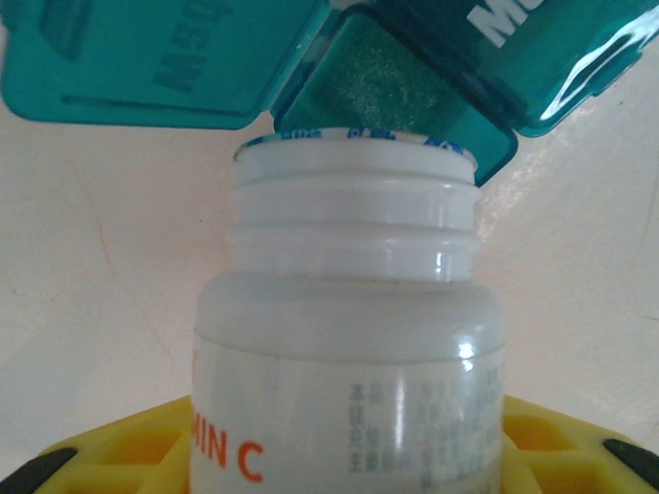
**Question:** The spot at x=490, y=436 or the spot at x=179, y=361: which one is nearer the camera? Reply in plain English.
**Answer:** the spot at x=490, y=436

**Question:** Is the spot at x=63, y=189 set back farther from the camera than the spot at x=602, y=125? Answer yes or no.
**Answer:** Yes

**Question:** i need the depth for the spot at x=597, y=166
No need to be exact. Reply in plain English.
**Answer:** Close to 4 in.

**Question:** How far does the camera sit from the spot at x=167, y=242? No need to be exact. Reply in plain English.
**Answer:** The spot at x=167, y=242 sits about 5 in away.

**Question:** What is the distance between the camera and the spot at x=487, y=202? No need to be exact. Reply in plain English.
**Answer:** Its depth is about 4 in.

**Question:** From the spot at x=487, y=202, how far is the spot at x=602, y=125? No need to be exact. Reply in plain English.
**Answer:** Around 1 in, point to point.

